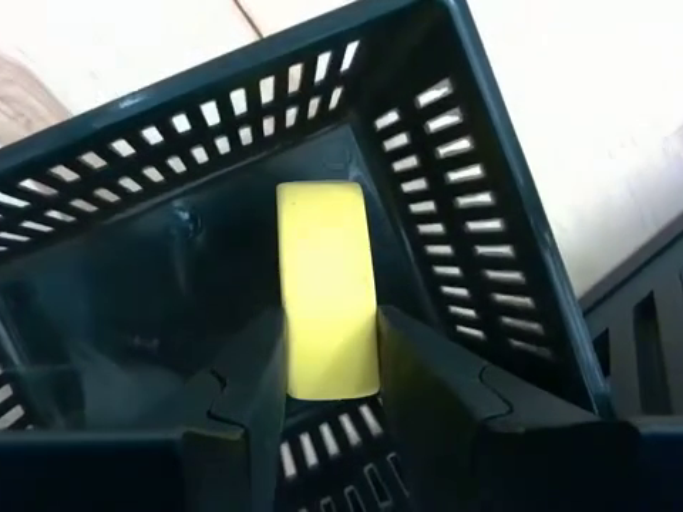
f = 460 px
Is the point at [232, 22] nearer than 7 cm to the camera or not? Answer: No.
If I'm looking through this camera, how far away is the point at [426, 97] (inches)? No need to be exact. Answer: 5 in.
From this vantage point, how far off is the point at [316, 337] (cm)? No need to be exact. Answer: 10 cm.
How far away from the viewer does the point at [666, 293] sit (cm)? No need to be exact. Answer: 15 cm.
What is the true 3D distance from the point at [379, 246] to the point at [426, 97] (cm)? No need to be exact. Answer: 5 cm.
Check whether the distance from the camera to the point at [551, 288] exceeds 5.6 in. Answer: No.
